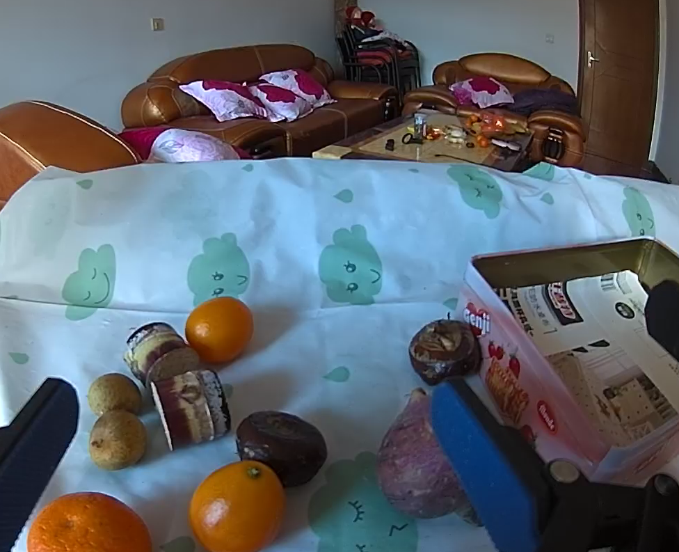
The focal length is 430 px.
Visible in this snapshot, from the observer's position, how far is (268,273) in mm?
292

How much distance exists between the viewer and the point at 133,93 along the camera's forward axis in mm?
2204

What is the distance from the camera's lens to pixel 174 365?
0.641 ft

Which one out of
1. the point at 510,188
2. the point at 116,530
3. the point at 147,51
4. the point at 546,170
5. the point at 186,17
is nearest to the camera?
the point at 116,530

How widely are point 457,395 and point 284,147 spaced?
2.290m

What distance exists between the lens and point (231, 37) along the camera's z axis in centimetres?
285.5

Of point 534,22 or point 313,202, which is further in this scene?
point 534,22

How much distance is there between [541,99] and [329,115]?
73.66 inches

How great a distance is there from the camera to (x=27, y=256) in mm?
266

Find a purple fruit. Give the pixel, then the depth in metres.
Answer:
(412, 463), 0.138 metres

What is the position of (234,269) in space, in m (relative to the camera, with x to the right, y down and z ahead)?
(-0.073, -0.005, 0.292)

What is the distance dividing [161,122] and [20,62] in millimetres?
897

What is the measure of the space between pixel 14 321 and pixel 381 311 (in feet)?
0.815

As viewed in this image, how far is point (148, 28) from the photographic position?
2209mm

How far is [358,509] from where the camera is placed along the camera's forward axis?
15.9 centimetres

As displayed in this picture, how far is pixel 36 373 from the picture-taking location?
19.6cm

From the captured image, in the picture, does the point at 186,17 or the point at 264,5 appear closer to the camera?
the point at 186,17

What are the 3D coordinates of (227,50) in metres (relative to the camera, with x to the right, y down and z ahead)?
(-0.738, -1.604, 2.641)
